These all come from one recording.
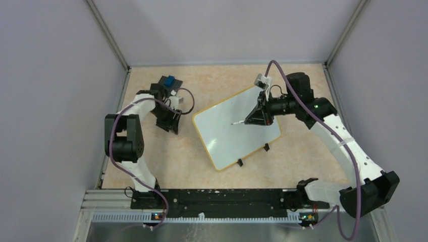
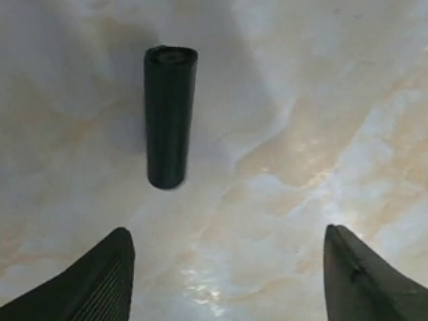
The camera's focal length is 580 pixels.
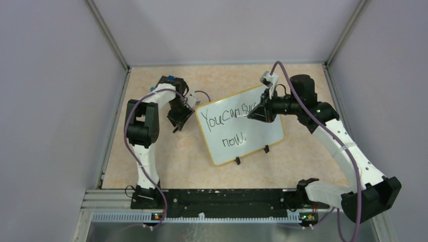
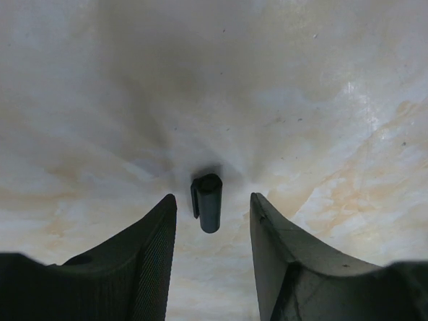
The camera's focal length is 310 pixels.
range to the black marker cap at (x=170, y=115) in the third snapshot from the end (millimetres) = 143
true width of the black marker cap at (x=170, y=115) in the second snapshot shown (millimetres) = 12
